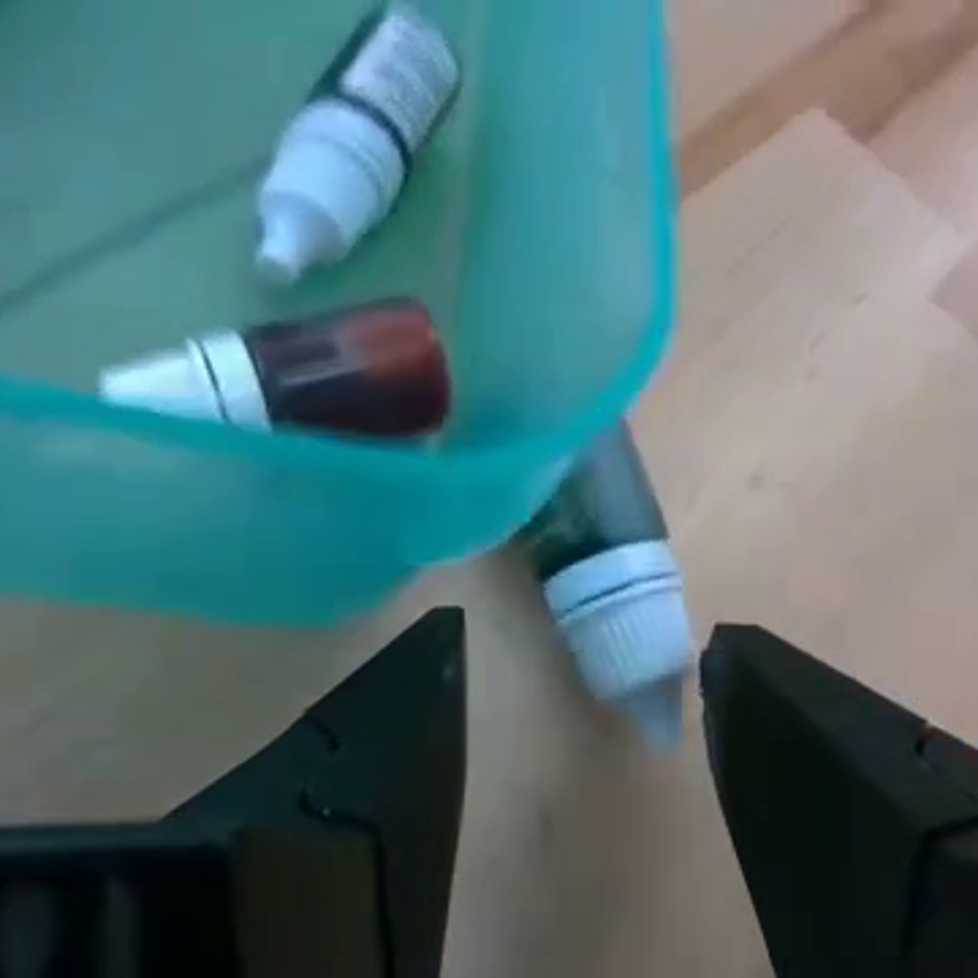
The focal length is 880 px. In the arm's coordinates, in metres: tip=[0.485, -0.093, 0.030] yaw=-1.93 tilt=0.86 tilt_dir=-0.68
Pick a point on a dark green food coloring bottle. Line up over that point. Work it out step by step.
Dark green food coloring bottle: at (607, 555)
Going straight down, the gripper lands at: (593, 653)
Offset right in the image ≈ 0.000 m
Offset up in the image ≈ 0.012 m
Image right, in the arm's axes = (cos(yaw), sin(yaw)) = (cos(-1.93), sin(-1.93)) = (-0.352, -0.936)
Image up, in the arm's axes = (-sin(yaw), cos(yaw)) = (0.936, -0.352)
Move = offset right * image right + offset up * image up = 0.000 * (-0.352, -0.936) + 0.012 * (0.936, -0.352) = (0.011, -0.004) m
Goal = tip + move = (0.485, -0.093) + (0.011, -0.004) = (0.496, -0.097) m
Distance to move = sqrt(0.011^2 + (-0.004)^2) = 0.012 m
Lined up to begin with (within 0.02 m)? 0.012 < 0.02, so yes
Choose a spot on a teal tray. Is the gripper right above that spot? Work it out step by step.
Teal tray: at (186, 517)
Going straight down, the gripper lands at: (593, 653)
Offset right in the image ≈ -0.049 m
Offset up in the image ≈ 0.002 m
Image right, in the arm's axes = (cos(yaw), sin(yaw)) = (cos(-1.93), sin(-1.93)) = (-0.352, -0.936)
Image up, in the arm's axes = (-sin(yaw), cos(yaw)) = (0.936, -0.352)
Move = offset right * image right + offset up * image up = -0.049 * (-0.352, -0.936) + 0.002 * (0.936, -0.352) = (0.019, 0.045) m
Goal = tip + move = (0.485, -0.093) + (0.019, 0.045) = (0.504, -0.048) m
Distance to move = sqrt(0.019^2 + 0.045^2) = 0.049 m
Lined up (within 0.02 m)? 0.049 >= 0.02, so no
